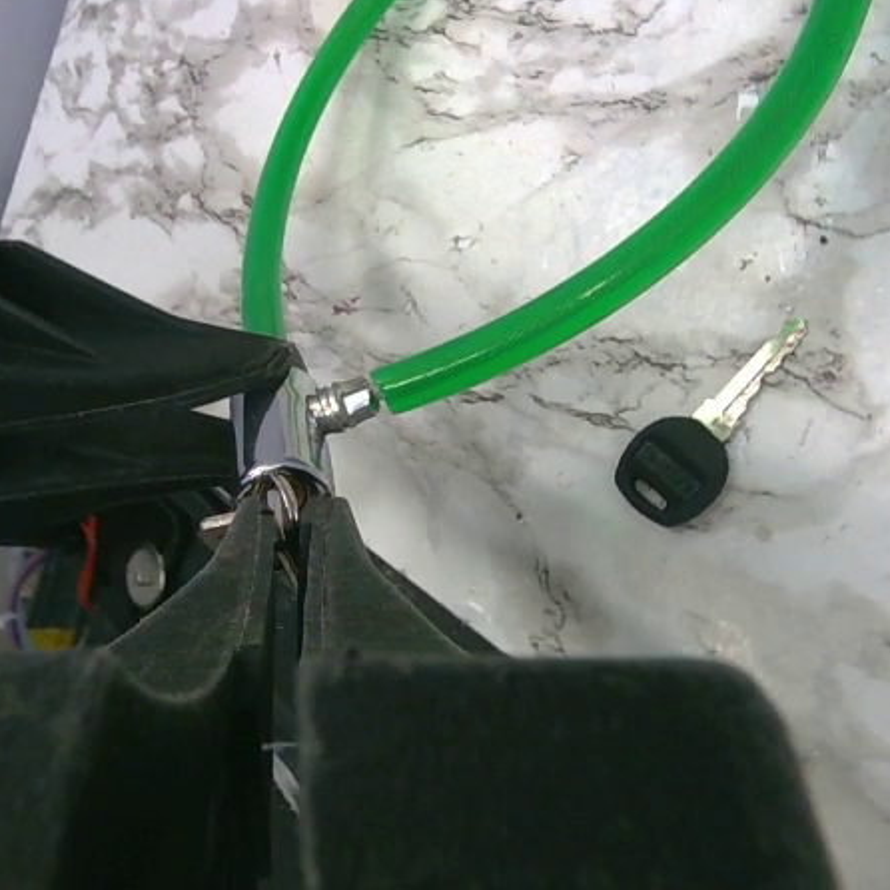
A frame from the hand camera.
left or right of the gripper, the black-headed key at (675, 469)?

Right, as far as I can tell.

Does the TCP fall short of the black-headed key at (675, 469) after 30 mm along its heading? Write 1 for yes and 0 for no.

1

